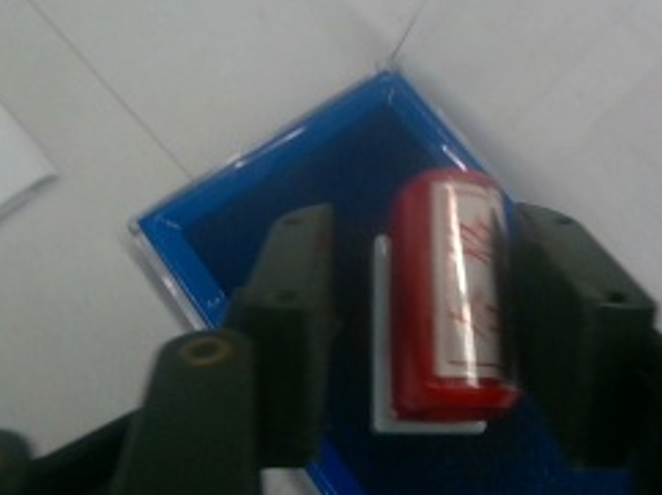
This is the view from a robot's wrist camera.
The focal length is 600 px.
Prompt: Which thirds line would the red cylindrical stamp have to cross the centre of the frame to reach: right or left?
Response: Left.

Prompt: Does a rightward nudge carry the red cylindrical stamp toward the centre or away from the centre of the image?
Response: Away from the centre.

